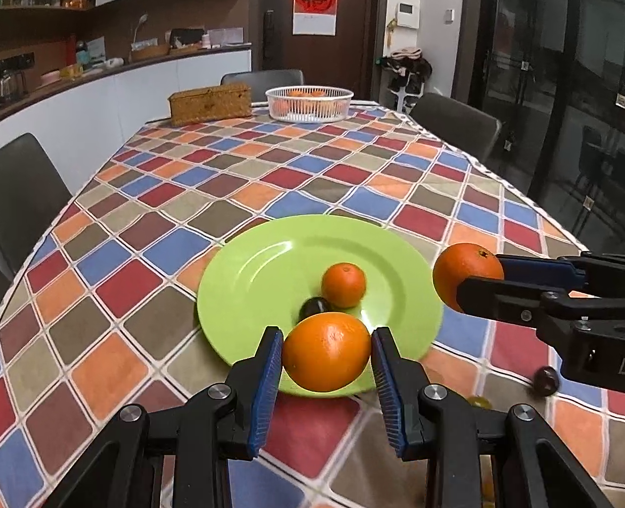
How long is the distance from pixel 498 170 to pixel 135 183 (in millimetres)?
1825

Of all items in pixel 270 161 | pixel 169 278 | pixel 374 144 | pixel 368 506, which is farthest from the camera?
pixel 374 144

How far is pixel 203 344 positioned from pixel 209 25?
214.1 centimetres

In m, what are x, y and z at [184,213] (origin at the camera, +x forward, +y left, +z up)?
(0.399, 0.179, 0.057)

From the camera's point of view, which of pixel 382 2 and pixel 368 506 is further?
pixel 382 2

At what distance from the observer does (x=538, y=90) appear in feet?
3.505

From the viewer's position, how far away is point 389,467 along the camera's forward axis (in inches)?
6.25

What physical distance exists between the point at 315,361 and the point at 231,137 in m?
0.685

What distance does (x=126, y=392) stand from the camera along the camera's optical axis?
0.629 ft

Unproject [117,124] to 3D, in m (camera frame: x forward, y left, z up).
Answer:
(1.474, 1.211, 0.796)

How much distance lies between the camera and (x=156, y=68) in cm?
142.0

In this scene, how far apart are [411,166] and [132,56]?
1.972 meters

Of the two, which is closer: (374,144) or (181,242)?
(181,242)

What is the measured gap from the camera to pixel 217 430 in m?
0.068

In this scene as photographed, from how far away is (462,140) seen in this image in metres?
0.658

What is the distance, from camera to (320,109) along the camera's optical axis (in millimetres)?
783

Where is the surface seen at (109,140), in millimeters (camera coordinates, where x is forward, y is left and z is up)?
(1388, 1180, 652)

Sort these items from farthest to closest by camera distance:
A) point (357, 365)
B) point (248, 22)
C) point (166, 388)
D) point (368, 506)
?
point (248, 22), point (166, 388), point (368, 506), point (357, 365)

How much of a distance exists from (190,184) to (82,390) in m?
0.369

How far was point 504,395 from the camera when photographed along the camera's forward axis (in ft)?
0.626

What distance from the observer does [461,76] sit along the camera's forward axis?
150.2 centimetres

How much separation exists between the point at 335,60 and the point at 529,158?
1.600 metres

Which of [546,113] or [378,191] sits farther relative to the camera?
[546,113]
